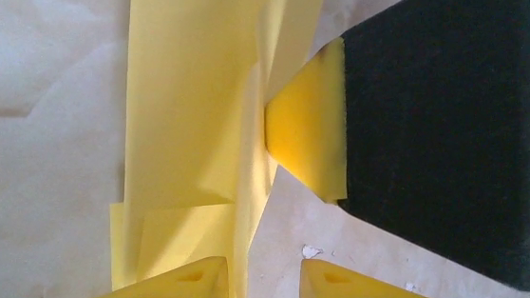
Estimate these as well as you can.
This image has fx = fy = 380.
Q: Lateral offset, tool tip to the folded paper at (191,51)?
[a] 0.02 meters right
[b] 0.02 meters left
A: b
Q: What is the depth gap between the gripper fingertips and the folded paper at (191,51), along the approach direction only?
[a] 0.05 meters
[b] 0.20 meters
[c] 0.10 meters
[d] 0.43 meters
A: a
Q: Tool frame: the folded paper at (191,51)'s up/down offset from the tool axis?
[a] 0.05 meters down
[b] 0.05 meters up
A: b
